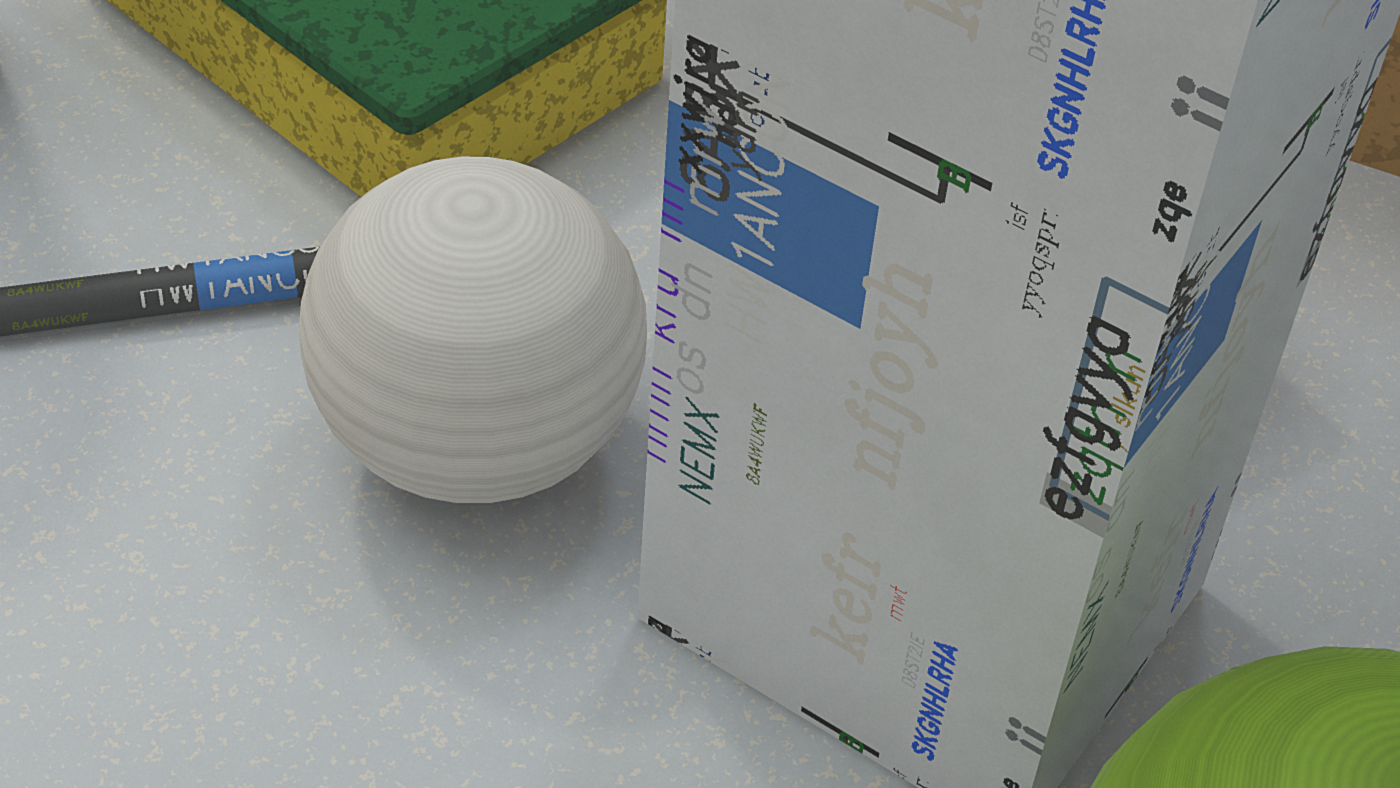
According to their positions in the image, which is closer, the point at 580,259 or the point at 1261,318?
the point at 1261,318

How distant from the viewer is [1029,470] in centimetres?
31.1

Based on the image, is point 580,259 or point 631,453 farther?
point 631,453

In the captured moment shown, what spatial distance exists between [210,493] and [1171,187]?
196mm

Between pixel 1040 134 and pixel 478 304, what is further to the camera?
pixel 478 304

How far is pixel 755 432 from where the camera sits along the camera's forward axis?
341 mm

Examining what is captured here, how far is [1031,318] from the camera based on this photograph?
0.293 metres

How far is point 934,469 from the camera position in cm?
32.2

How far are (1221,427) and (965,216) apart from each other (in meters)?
0.075

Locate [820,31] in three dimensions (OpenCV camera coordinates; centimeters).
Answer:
(1.4, -4.3, 28.5)

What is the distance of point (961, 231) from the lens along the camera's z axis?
0.291 metres

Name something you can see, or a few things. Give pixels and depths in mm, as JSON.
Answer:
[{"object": "ball", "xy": [473, 330], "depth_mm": 365}]

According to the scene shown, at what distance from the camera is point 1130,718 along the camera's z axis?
38.3cm

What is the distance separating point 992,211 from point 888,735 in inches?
4.33

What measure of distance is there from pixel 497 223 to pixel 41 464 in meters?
0.096

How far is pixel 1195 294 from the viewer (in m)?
0.287

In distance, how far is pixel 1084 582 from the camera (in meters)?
0.318

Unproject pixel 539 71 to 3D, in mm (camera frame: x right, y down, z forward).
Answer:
(-30, -60, 447)
